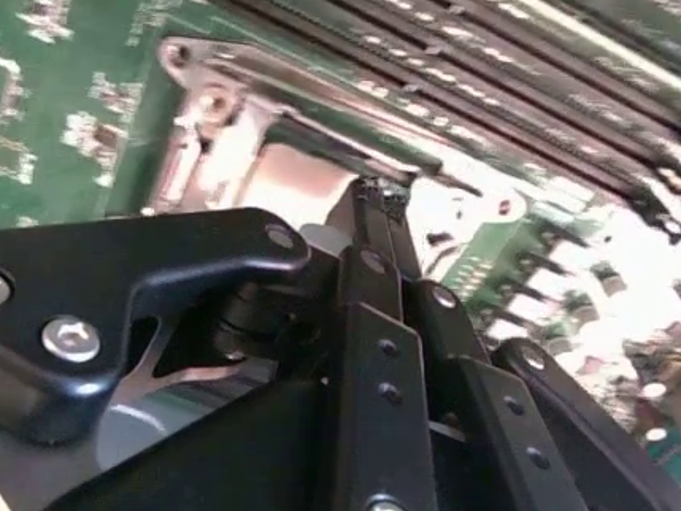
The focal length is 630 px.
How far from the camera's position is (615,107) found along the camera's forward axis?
0.15 metres

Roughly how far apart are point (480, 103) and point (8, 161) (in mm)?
127

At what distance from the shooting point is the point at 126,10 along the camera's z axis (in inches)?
5.81

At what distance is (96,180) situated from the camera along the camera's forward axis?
17.2 cm

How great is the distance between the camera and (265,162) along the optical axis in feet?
0.53

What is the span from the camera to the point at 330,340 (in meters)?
0.10

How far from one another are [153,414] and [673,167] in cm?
17.7

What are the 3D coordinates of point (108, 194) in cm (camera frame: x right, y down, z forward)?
(-6.5, -1.7, 17.5)

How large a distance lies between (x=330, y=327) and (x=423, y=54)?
79 millimetres

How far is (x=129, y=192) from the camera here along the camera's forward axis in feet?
0.57

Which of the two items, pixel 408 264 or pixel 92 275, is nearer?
pixel 92 275

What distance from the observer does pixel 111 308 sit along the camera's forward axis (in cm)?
7.9

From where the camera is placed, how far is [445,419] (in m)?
0.10

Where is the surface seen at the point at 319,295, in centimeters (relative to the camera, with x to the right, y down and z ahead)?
(-0.4, 0.7, 11.3)

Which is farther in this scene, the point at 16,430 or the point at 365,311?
the point at 365,311

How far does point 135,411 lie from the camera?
0.702ft

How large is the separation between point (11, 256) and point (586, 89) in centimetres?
13.1

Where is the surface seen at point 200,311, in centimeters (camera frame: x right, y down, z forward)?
(-2.4, 1.0, 10.8)

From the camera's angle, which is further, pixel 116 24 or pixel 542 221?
pixel 542 221

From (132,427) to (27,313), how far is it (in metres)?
0.15

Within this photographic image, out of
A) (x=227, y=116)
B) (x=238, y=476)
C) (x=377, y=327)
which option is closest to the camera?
(x=238, y=476)

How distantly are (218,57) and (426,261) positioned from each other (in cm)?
7.8

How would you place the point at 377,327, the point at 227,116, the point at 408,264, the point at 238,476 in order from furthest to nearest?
1. the point at 227,116
2. the point at 408,264
3. the point at 377,327
4. the point at 238,476
